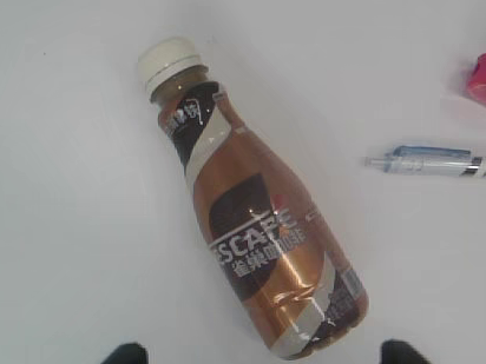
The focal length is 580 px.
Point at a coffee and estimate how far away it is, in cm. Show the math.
Location: (251, 252)
Edges: (156, 45), (331, 343)
Apparent span = sqrt((331 - 156)^2 + (343 - 45)^2) = 346 px
True span: about 16.4 cm
Distance = focal length * true span / apparent span = 580 * 16.4 / 346 = 27.5 cm
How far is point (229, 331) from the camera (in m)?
0.323
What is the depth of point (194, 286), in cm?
32.2
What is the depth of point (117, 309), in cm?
31.9
